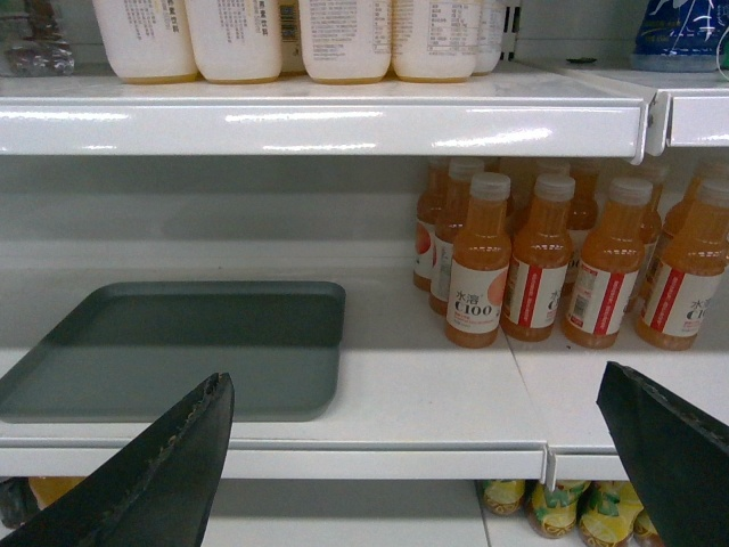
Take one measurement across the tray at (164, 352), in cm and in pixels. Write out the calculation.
True span ≈ 34.4 cm
Edges: (30, 352), (338, 352)
Span in the image = 338 - 30 = 308 px
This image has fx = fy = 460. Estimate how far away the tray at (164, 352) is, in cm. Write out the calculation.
Distance from the camera = focal length · true span / span in the image = 460 · 34.4 / 308 = 51.4 cm
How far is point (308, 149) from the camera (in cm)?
25.9
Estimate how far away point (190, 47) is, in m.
0.327
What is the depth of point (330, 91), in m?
0.274
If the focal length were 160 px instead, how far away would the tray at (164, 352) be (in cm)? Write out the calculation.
Distance from the camera = focal length · true span / span in the image = 160 · 34.4 / 308 = 17.9 cm
